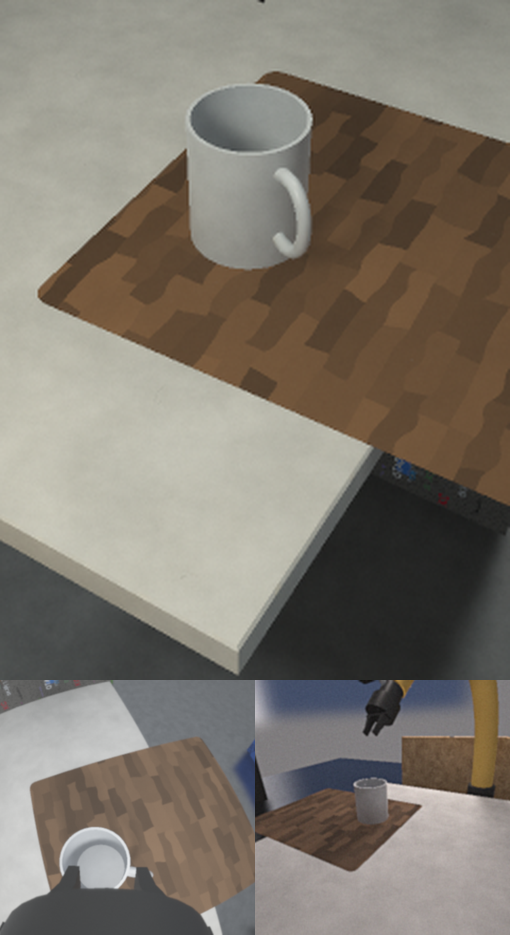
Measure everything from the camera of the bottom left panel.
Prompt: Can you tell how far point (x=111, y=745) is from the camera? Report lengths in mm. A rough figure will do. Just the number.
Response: 420

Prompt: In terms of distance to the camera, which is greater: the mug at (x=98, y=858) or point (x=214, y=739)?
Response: point (x=214, y=739)

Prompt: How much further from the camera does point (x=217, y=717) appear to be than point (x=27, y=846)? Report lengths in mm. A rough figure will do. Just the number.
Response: 1434

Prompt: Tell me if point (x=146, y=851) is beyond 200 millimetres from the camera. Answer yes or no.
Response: yes

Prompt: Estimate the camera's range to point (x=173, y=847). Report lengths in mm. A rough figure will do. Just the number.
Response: 341

